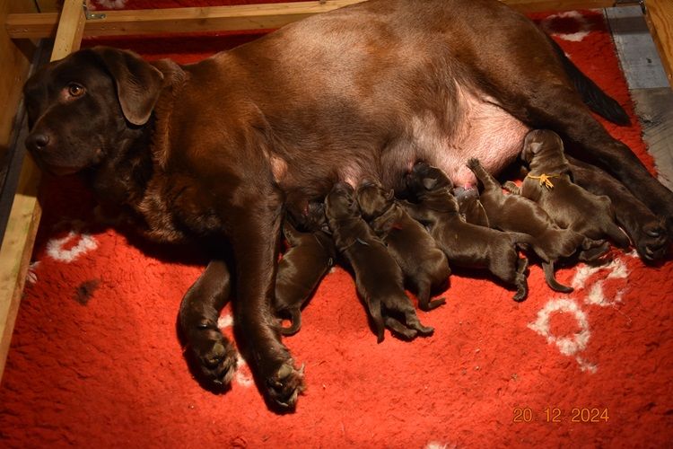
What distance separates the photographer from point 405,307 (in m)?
2.30

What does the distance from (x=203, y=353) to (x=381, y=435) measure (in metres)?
0.74

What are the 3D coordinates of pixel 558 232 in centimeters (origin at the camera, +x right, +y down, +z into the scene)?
(88, 3, 240)

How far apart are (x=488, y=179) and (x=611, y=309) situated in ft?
2.40

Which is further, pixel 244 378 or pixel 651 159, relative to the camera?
pixel 651 159

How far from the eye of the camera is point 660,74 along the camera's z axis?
3.31 m

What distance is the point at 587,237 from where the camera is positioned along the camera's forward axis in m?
2.46

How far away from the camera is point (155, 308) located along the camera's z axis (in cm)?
269

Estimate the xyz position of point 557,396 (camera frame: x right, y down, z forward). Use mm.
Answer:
(821, 638, 2254)

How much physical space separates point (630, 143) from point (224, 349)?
2165mm

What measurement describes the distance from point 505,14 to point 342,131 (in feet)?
3.04

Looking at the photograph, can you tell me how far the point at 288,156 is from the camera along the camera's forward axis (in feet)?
8.62

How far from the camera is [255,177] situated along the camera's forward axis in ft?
8.08

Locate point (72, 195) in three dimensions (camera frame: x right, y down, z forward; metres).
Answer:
(-1.34, -0.15, 3.08)

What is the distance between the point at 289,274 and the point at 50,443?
1.11 m

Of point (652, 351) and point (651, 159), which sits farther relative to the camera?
point (651, 159)

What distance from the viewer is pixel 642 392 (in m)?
2.20

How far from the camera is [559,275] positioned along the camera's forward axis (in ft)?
8.43

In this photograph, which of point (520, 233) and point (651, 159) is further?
point (651, 159)

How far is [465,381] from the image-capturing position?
2342 millimetres

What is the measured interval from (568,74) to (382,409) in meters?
1.79
